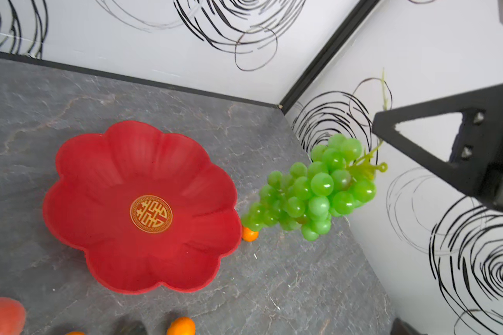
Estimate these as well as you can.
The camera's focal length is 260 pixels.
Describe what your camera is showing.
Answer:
A bunch of green grapes hangs by its stem near your black gripper, beside a red flower-shaped dish on a grey marbled surface with a few orange fruits around it.
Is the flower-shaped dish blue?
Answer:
No, it's red.
Would the fruit bowl seen at (141, 173) make it through a 20 cm-wide passage?
Answer:
No.
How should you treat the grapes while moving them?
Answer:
Keep a gentle hold on the stem and move slowly so the grapes don't swing or get knocked off.
